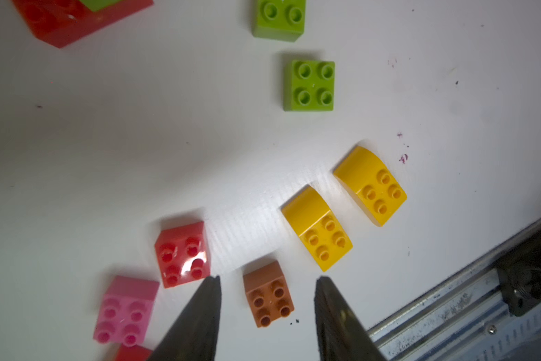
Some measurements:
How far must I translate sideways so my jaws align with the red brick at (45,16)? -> left 4.7 inches
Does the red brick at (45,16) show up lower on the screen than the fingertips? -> no
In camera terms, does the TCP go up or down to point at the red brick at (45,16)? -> up
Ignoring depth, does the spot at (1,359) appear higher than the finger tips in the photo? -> no
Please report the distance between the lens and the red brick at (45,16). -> 4.8 inches
